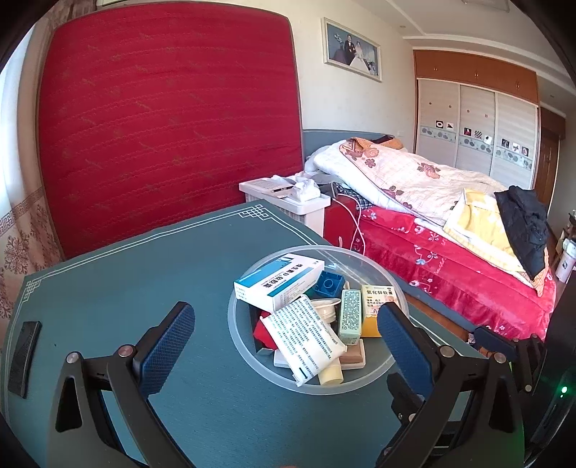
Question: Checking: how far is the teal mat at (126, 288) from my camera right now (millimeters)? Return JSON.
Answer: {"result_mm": 321}

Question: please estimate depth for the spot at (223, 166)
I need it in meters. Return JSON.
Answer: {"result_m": 1.231}

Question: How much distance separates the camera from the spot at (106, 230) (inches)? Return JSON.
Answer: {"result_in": 34.7}

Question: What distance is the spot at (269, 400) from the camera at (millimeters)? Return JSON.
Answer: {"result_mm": 190}

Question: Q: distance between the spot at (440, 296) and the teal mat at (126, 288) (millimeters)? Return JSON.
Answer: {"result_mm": 1410}

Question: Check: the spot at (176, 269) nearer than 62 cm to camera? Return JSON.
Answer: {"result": true}

